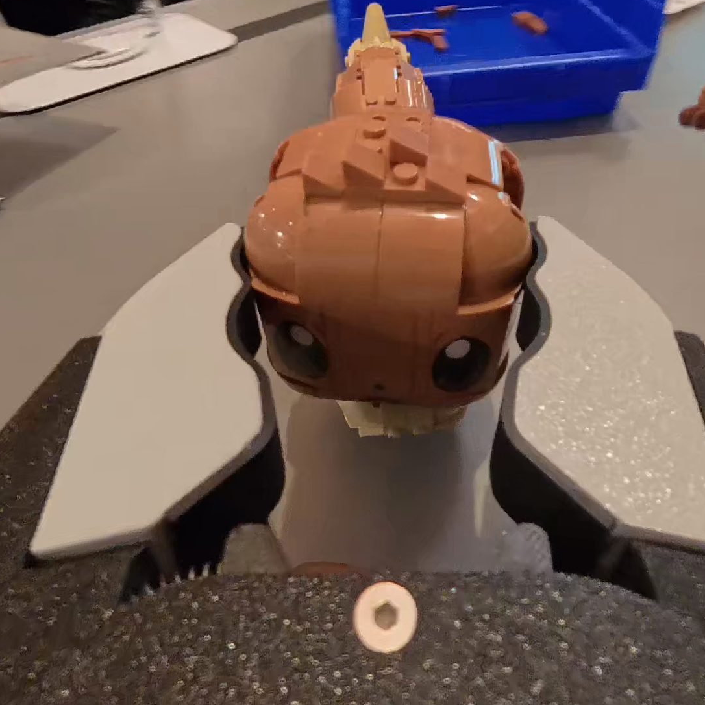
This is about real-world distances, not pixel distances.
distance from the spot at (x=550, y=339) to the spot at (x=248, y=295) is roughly 56 millimetres
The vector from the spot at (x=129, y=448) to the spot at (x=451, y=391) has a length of 73 millimetres.
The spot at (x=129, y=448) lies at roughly 76 millimetres from the camera.
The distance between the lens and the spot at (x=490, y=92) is 318 millimetres.
